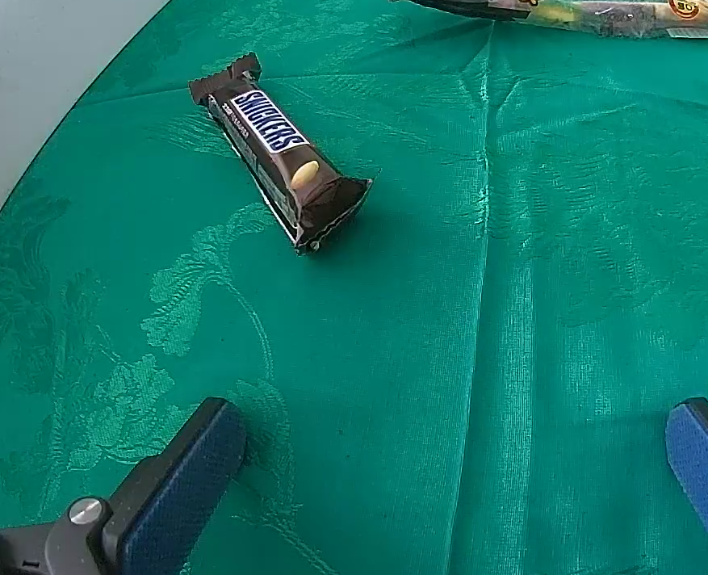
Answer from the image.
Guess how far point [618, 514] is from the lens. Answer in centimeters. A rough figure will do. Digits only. 9
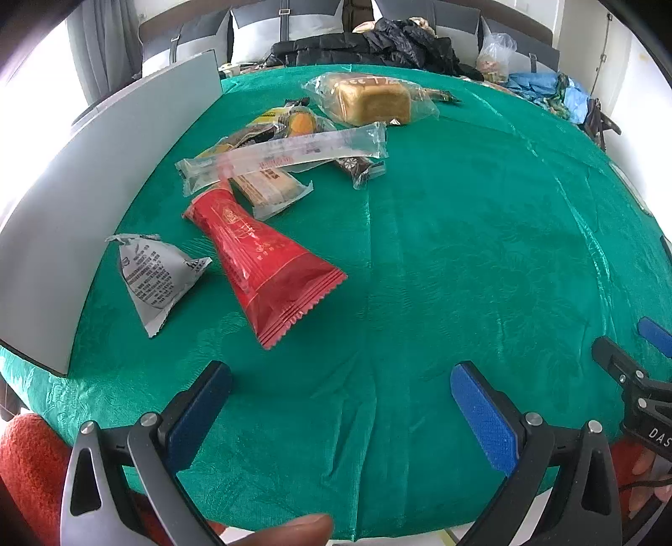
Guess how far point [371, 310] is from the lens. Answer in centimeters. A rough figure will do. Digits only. 12
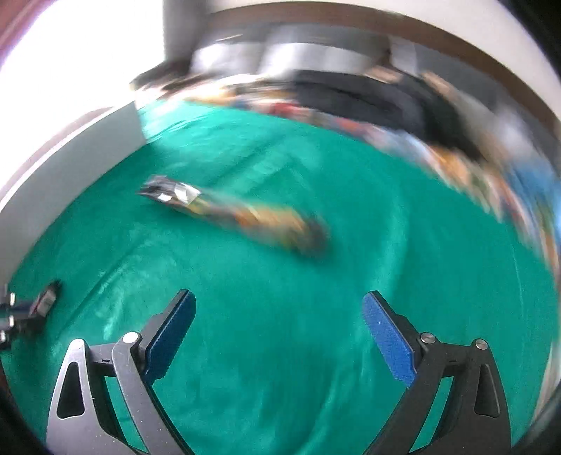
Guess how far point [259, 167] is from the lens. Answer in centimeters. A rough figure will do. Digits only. 29
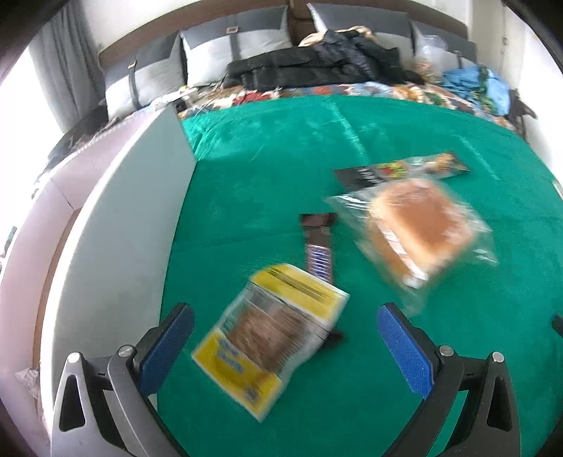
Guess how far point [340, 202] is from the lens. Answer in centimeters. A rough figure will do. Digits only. 15
